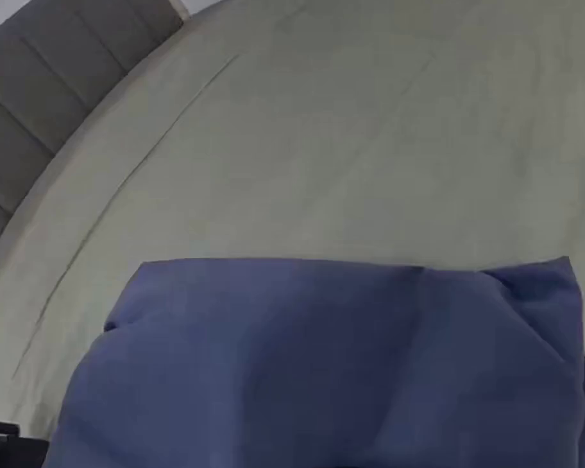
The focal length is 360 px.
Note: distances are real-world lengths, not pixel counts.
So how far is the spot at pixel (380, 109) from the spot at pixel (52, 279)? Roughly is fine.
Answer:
343 mm
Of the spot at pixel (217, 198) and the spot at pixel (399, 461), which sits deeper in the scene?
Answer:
the spot at pixel (217, 198)
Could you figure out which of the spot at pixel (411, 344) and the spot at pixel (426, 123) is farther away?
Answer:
the spot at pixel (426, 123)
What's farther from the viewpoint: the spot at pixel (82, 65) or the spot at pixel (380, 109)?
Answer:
the spot at pixel (82, 65)
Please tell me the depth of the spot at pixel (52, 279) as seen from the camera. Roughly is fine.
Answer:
331 mm
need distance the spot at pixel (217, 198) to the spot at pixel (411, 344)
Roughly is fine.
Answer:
182 mm
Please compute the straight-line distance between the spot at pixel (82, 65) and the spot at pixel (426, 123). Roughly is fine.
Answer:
924 mm
